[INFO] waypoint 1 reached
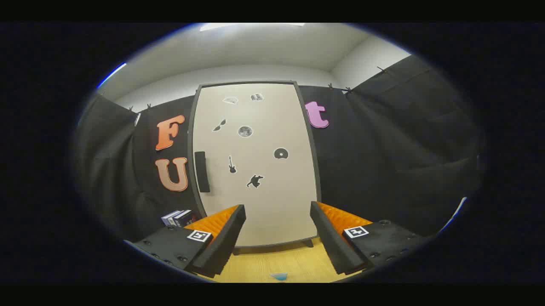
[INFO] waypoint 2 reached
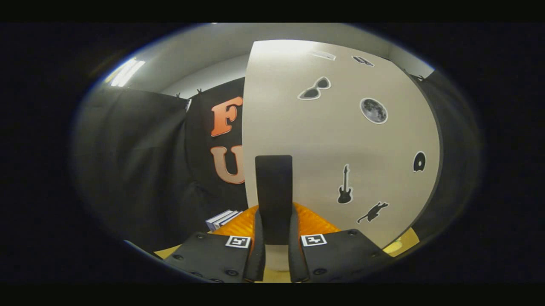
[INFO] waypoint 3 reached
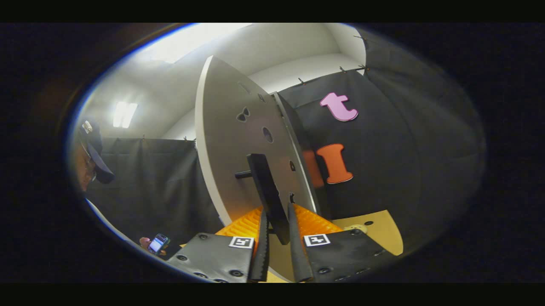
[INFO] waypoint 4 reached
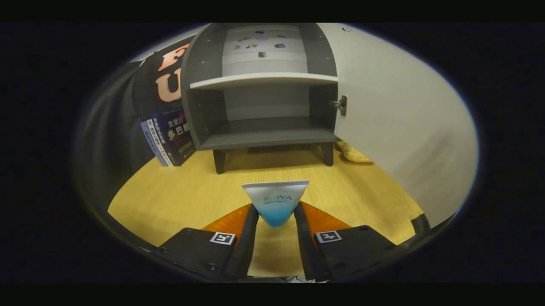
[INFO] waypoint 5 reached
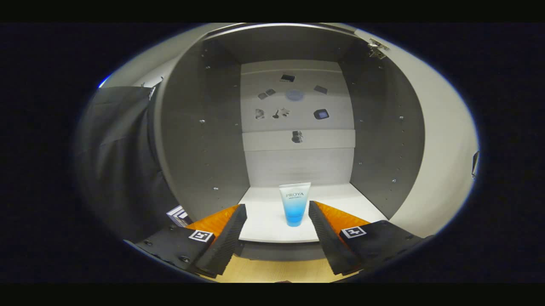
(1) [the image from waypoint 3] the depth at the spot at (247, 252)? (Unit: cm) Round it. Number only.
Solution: 6
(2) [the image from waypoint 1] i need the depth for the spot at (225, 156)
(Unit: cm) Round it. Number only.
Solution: 39
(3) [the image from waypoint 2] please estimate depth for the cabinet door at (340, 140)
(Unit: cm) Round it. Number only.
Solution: 17
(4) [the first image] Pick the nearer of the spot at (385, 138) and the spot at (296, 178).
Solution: spot at (296, 178)
